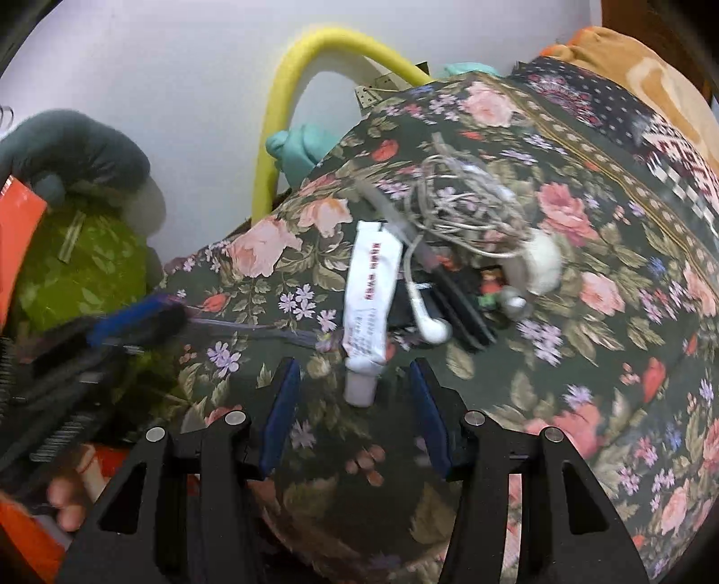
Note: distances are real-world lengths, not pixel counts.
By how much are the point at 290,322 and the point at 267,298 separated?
2.7cm

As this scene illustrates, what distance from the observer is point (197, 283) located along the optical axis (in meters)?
0.20

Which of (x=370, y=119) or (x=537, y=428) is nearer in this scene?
(x=537, y=428)

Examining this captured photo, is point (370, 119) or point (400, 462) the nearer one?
point (400, 462)

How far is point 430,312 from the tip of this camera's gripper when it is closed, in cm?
4.9

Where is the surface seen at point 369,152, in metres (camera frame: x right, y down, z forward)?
(0.017, -0.131, 0.227)

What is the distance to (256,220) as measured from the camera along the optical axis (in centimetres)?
81.1

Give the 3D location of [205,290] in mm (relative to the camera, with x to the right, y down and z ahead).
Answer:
(-113, -5, 194)

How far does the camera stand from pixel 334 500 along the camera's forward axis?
0.10m

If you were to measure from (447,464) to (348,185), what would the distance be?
0.18 metres

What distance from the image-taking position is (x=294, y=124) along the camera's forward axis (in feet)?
2.21

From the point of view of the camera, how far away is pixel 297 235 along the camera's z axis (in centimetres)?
18.2

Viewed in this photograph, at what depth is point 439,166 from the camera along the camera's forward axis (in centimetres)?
16.5

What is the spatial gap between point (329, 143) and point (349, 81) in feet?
1.06

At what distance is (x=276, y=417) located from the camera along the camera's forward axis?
0.268 feet

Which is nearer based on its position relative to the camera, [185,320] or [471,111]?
[185,320]

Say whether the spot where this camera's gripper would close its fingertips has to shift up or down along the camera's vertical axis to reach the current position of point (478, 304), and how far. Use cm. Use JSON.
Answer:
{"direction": "up", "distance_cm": 3.3}

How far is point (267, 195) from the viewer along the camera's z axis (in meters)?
0.77

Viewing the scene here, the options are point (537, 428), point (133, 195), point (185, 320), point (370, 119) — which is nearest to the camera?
point (537, 428)

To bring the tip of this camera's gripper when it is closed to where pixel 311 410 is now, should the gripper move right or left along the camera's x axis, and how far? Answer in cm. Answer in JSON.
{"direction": "left", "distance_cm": 2.1}

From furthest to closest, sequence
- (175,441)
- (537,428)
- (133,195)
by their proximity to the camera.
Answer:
1. (133,195)
2. (537,428)
3. (175,441)

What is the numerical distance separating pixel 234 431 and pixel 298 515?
6.9cm

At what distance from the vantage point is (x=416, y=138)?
20.0 cm

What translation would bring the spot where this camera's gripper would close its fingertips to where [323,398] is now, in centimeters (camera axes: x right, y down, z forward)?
(-1.4, 1.4, 0.2)

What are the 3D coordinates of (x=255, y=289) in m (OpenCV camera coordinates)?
(-0.066, -0.005, 0.184)

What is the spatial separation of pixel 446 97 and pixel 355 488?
1.025ft

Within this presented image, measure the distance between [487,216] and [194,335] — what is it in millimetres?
209
